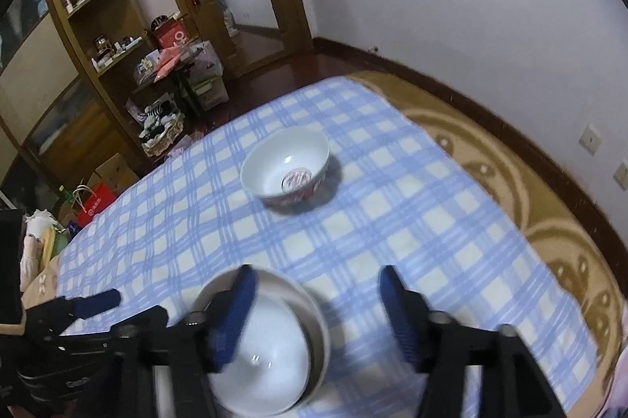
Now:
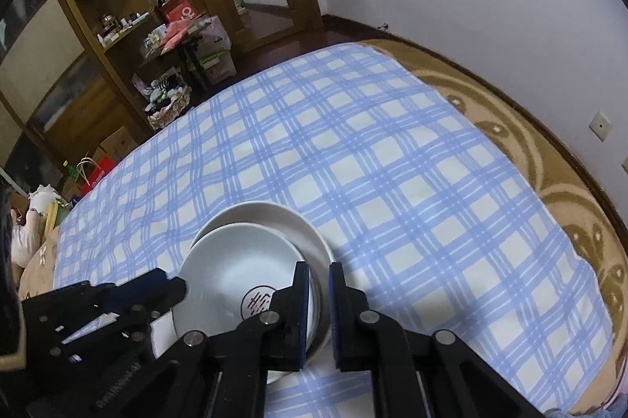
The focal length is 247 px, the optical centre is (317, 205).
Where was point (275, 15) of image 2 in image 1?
[266, 37]
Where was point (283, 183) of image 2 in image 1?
[277, 236]
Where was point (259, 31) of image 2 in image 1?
[250, 54]
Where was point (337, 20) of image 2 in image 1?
[327, 43]
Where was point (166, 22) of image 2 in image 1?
[159, 47]
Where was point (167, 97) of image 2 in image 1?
[160, 124]
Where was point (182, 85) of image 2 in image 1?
[176, 111]
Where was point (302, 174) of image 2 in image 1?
[295, 228]
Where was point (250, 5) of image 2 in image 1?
[241, 27]
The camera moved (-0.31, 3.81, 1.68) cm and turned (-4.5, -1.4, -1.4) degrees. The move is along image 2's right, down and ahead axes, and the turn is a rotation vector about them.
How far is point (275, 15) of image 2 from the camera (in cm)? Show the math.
In image 1: (266, 37)
Lens distortion: too large to triangulate
Depth ≈ 196.1 cm
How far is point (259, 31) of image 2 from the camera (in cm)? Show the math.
In image 1: (250, 54)
Lens distortion: too large to triangulate
Depth ≈ 172.5 cm
